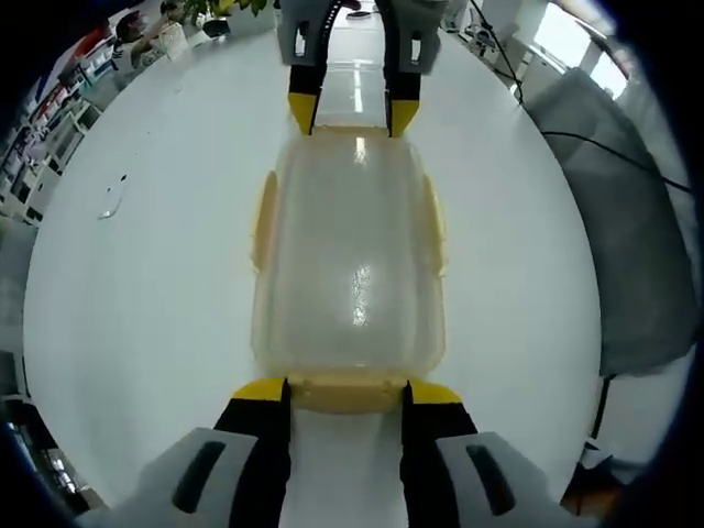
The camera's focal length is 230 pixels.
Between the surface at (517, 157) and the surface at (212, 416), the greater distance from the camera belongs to the surface at (517, 157).
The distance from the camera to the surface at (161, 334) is 5.1 inches.
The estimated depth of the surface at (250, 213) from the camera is 6.1 inches.
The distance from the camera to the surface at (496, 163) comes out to 7.1 inches.
